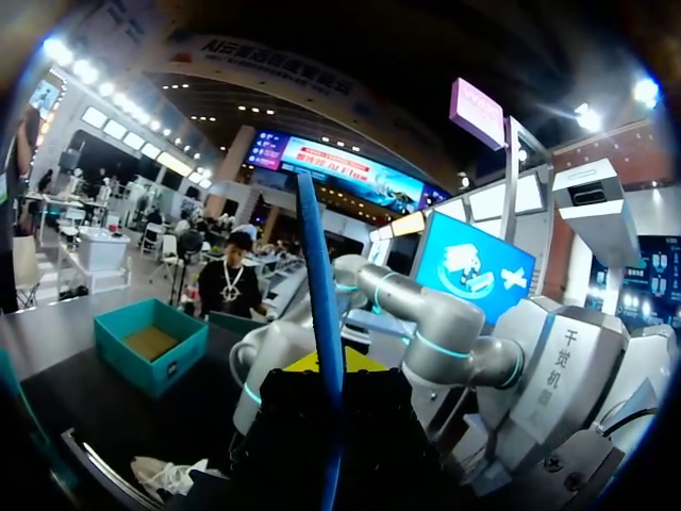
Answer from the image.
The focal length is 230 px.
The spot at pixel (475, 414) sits 851 mm from the camera.
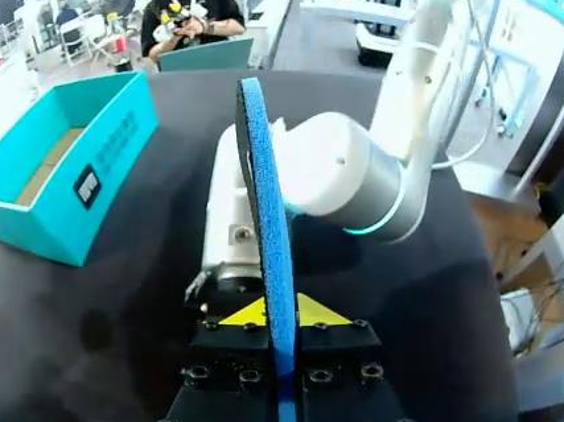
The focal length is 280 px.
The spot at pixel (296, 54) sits 2620 mm from the camera.
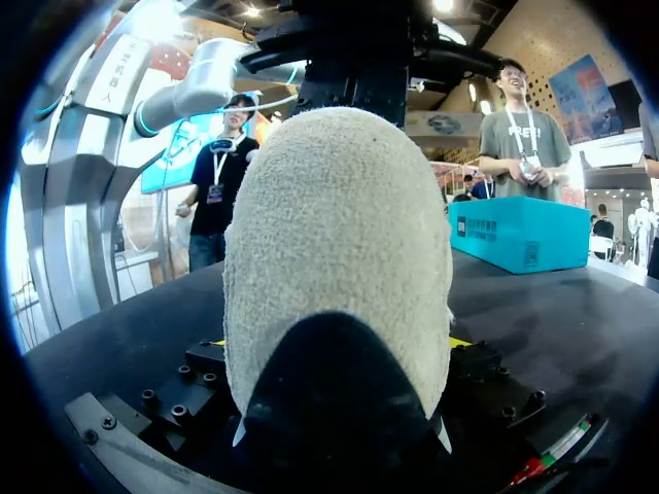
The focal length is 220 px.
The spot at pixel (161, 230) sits 1488 mm from the camera.
